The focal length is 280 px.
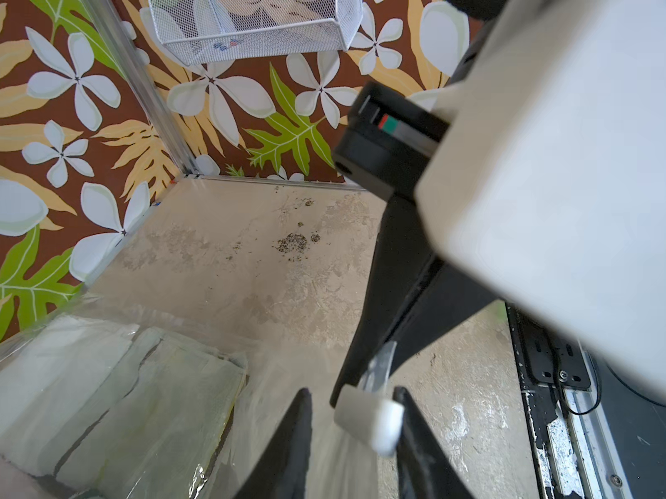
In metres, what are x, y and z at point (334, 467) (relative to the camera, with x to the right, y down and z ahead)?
(0.002, 0.234, 0.326)

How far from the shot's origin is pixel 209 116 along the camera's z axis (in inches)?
26.05

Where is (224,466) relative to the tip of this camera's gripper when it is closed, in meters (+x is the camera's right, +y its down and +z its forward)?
(-0.132, 0.186, 0.242)

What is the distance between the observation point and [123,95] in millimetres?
603

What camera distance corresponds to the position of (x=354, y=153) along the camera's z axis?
92 mm

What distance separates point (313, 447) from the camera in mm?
339

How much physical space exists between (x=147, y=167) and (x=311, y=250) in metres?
0.445

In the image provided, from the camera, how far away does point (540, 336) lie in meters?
0.380

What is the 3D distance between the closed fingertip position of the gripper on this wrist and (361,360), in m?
0.013

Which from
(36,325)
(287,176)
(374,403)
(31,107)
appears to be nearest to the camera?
(374,403)

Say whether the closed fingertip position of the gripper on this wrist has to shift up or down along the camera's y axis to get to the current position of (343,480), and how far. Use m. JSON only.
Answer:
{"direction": "down", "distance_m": 0.193}

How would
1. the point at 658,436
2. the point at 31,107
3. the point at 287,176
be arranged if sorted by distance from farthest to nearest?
the point at 287,176 > the point at 31,107 > the point at 658,436

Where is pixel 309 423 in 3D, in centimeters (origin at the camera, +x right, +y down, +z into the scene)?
(-0.7, 5.1, 9.0)

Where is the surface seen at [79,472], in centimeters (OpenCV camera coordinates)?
(-29.5, 24.5, 35.6)

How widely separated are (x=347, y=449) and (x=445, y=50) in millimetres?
570

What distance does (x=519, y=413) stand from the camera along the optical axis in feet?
1.097

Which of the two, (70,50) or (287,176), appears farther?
(287,176)

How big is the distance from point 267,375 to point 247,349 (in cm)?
5.1

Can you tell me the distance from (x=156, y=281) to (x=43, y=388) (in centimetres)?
18.5

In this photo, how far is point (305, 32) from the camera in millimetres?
364

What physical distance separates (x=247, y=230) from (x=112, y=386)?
30.0 centimetres

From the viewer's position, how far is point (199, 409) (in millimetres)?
381

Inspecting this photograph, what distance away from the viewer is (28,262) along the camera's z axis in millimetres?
483

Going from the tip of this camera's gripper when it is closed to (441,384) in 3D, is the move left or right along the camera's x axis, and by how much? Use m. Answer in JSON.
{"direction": "right", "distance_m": 0.137}

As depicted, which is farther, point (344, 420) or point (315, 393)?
point (315, 393)

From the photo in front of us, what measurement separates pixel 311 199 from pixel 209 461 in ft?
1.450

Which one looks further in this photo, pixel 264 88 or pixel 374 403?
pixel 264 88
